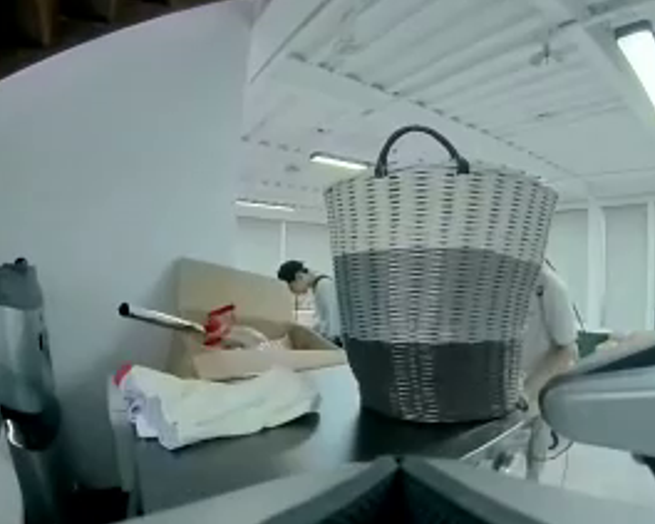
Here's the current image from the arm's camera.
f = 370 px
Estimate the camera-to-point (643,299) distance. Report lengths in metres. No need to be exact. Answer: Roughly 4.0 m.
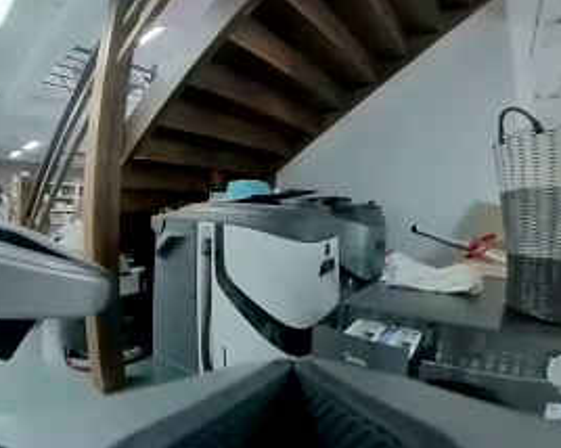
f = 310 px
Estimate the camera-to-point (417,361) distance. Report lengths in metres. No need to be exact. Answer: Roughly 0.6 m.
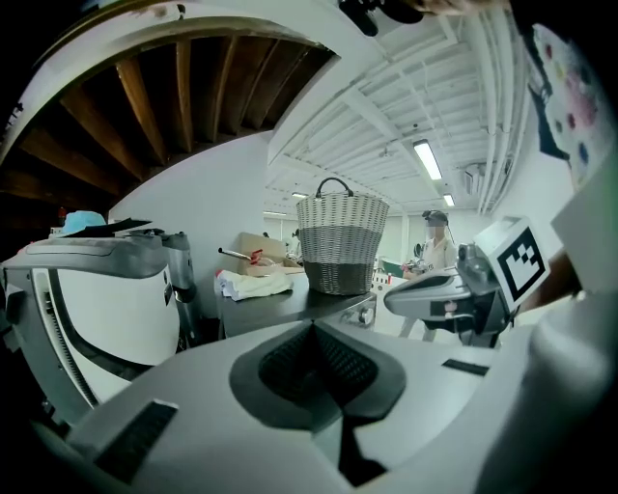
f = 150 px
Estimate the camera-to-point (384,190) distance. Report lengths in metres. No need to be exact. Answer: Roughly 3.6 m.
